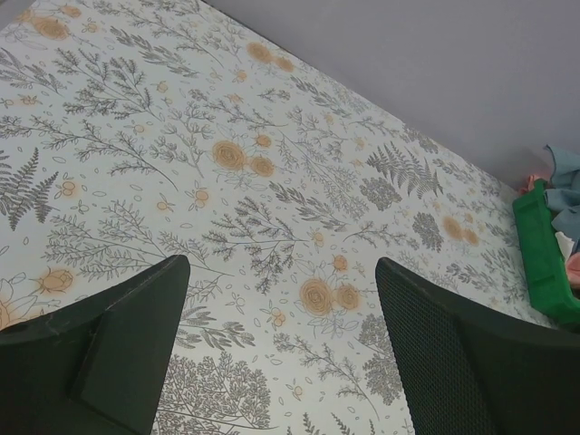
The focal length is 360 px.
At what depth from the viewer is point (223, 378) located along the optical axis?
11.49 inches

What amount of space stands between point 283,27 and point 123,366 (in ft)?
1.848

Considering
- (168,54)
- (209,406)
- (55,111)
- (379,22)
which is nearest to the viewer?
(209,406)

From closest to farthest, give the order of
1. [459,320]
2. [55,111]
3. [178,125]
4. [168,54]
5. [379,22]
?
[459,320] → [55,111] → [178,125] → [168,54] → [379,22]

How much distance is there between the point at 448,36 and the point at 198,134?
39.4cm

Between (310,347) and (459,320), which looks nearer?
(459,320)

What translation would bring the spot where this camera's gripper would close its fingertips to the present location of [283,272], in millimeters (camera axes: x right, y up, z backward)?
(2, -35, -215)

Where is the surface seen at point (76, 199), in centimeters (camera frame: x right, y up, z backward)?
(-17.6, 1.8, -30.0)

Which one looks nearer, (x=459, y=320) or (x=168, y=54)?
(x=459, y=320)

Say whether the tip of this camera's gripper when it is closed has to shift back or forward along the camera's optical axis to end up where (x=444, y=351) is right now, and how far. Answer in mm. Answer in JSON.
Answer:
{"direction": "back", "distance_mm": 64}

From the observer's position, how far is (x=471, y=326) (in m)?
0.075

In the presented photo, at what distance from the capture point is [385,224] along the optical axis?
1.542 ft

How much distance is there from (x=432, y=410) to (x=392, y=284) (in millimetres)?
43

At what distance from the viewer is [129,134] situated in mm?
351

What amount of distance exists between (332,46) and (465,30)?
190 mm

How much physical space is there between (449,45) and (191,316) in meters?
0.519

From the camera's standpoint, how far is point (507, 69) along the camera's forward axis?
1.749 ft

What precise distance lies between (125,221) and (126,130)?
0.329ft

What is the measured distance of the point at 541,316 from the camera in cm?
54.5

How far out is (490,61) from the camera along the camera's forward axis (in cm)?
52.7

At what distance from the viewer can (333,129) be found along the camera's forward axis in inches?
20.02

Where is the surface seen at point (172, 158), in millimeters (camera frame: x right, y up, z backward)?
(-113, 64, -363)

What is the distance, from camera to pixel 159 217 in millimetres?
328

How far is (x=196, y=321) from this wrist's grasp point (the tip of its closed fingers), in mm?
182

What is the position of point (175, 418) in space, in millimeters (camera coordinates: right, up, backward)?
(-80, -148, -263)

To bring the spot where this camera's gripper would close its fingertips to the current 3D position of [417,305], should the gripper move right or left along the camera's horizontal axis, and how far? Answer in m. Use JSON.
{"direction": "right", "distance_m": 0.040}

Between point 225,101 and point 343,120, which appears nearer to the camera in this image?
point 225,101
